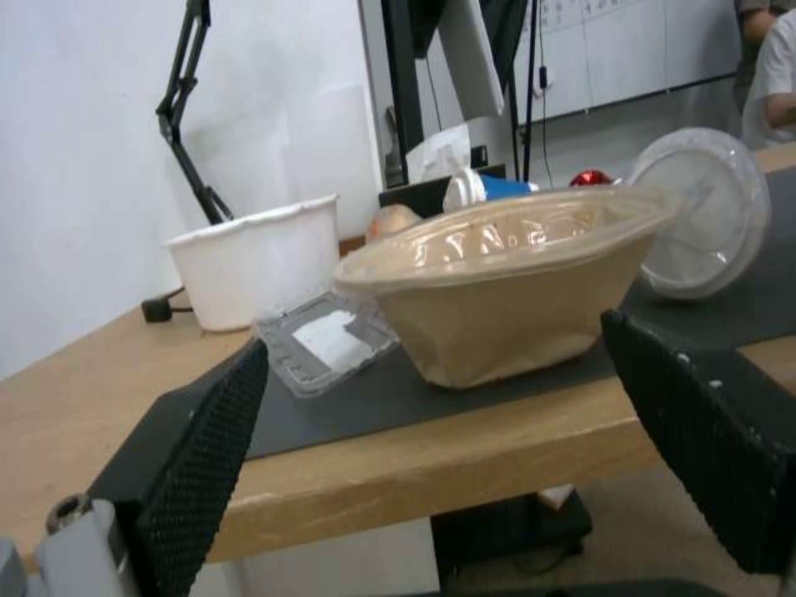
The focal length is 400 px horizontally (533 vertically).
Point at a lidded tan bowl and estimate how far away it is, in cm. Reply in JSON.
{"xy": [507, 283], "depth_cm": 19.2}
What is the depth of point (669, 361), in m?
0.091
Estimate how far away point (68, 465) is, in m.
0.285
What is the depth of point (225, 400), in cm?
9.3
